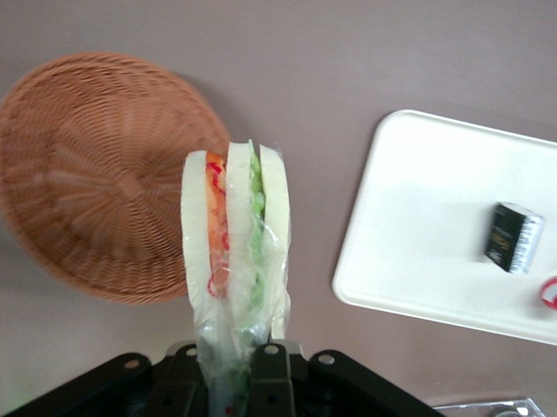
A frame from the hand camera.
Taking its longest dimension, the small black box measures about 75 mm.
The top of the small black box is 59 mm above the tabletop.
